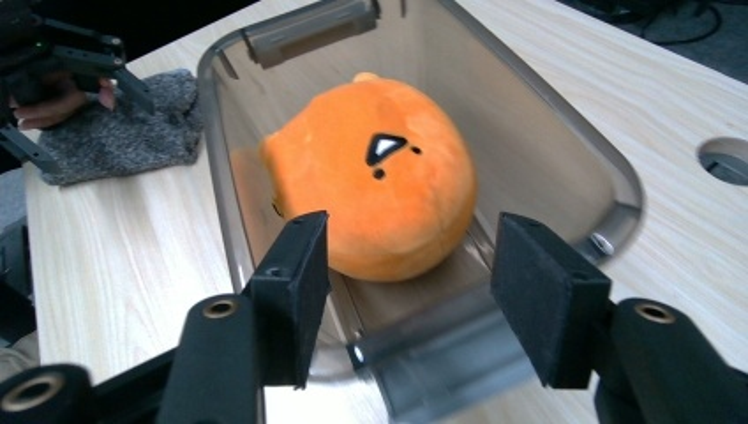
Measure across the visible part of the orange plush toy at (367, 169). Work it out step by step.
True size ≈ 13.2 cm
Edges: (306, 106), (448, 253)
Size in pixels = √((448 - 306)² + (253 - 106)²) = 204 px
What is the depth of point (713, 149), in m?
0.311
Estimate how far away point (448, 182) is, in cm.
20.7
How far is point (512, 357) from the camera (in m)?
0.139
